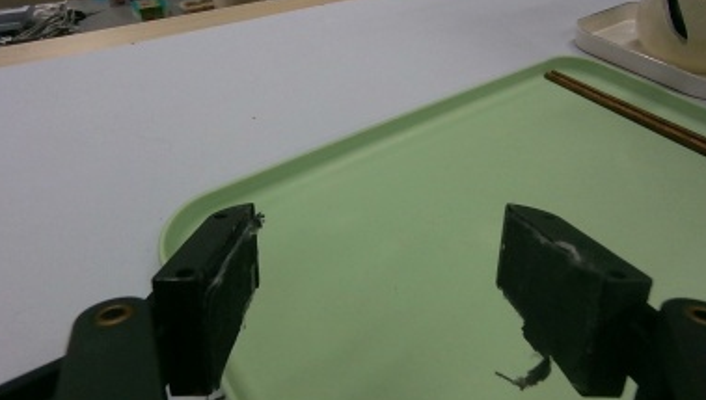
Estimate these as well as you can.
Which is further into the scene, the spot at 334,237 or the spot at 518,45? Tell me briefly. -> I'd go with the spot at 518,45.
Camera-to-spot at 287,335 range? No need to be exact. Tell me briefly. -> That's 7 inches.
Give the depth of the spot at 287,88 relative to the camera. No need to be exact. Tell me briefly. -> Looks like 12 inches.
Estimate the distance that separates the spot at 649,257 and the spot at 518,45. No need to be exact. Tell me briefly. -> The distance is about 10 inches.
From where the camera is, is the spot at 649,257 the more distant one compared to the spot at 88,134? -> No.
The spot at 267,281 is how far from the camera? No need to be exact. Tell me briefly. -> Close to 7 inches.
Give me the direct distance from the spot at 287,88 to the spot at 287,335. No need to be exact. Tell me briefly. -> The distance is about 8 inches.
Not the pixel distance, the real one: how far is the spot at 334,237 from the spot at 88,134? No need to be exact. Tell me briefly. -> Somewhere around 7 inches.
